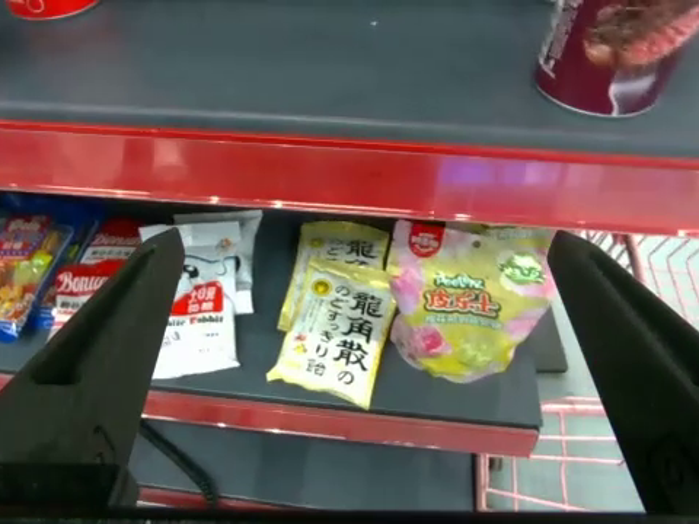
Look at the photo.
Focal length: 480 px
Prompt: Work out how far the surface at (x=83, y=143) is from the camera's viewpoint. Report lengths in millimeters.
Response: 262mm

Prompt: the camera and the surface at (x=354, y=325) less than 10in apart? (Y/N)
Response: N

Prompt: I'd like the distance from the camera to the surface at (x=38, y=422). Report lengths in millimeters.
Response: 68mm

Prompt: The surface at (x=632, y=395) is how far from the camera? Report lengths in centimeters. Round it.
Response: 9cm

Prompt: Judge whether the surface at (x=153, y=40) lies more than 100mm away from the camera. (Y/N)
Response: Y

